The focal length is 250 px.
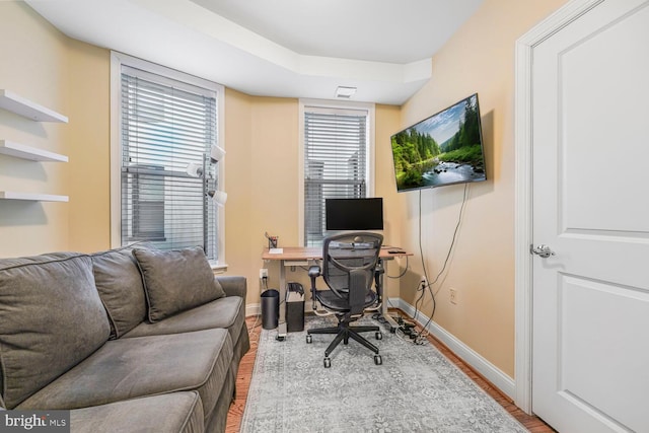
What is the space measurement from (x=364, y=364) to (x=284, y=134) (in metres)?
2.44

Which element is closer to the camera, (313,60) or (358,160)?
(313,60)

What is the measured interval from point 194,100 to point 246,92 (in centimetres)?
56

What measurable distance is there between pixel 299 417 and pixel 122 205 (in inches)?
82.2

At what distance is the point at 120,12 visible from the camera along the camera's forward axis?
164 cm

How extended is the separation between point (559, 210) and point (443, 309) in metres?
1.29

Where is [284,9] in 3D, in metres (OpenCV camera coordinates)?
(-0.30, -1.54, 1.89)

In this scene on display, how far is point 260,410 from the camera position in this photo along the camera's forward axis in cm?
148

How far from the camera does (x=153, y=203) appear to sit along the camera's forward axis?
232 cm

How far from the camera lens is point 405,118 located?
3.05 metres

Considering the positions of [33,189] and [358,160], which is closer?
[33,189]

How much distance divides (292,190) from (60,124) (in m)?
1.94

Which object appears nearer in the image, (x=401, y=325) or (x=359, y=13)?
(x=359, y=13)

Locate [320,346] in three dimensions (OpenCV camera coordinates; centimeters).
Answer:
(-3, 113, 221)

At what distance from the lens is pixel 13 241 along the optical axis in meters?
1.47

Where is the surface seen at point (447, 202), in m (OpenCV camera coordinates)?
(1.09, -0.13, 2.24)

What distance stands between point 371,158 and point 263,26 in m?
1.72

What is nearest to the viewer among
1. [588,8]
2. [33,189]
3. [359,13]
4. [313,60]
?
[588,8]

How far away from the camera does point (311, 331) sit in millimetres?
2293

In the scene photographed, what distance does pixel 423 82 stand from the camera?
2594 mm

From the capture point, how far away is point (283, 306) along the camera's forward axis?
241cm

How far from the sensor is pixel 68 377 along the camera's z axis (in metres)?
0.98

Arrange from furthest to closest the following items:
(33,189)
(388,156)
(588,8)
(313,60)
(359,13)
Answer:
1. (388,156)
2. (313,60)
3. (359,13)
4. (33,189)
5. (588,8)
